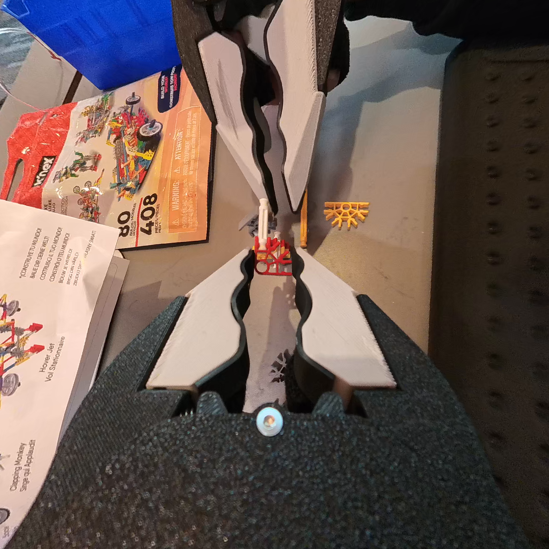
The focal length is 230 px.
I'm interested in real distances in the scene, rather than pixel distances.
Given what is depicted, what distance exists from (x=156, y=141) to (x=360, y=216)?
0.25 m

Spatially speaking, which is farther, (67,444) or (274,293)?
(274,293)

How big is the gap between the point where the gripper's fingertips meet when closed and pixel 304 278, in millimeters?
52

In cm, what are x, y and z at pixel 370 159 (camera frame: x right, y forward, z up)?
(8.9, 21.5, 10.7)

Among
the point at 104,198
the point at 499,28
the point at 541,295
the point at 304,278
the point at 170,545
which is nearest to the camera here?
the point at 170,545

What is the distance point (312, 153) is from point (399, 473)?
14.4 centimetres

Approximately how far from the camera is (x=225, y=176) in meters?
0.25

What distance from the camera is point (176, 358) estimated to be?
0.07 metres

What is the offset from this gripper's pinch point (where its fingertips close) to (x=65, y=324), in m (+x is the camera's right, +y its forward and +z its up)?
(-0.106, -0.035, -0.041)

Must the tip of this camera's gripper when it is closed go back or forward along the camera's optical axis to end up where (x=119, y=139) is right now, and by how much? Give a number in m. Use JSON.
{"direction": "forward", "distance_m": 0.147}

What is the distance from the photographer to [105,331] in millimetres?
186

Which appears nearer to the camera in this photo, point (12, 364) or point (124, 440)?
point (124, 440)

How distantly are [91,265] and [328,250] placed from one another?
16.8cm

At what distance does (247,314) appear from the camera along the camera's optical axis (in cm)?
21.0

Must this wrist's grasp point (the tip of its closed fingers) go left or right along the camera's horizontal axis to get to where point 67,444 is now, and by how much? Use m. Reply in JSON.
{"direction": "left", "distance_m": 0.046}

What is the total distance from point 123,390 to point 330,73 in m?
0.17

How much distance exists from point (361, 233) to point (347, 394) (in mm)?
165

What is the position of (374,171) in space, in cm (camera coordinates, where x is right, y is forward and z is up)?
(9.2, 21.1, 9.4)

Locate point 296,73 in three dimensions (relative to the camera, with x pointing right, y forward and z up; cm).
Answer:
(1.1, 11.9, 10.4)

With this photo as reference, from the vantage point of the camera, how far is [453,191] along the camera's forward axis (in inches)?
6.93

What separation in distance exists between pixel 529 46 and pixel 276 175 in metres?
0.22

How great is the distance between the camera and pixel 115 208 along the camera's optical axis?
0.28 metres

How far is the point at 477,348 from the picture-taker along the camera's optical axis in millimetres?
145

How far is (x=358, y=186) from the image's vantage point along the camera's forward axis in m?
0.21

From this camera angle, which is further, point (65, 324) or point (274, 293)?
point (274, 293)

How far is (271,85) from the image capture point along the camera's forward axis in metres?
0.16

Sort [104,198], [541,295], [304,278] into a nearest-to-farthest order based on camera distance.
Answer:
1. [304,278]
2. [541,295]
3. [104,198]
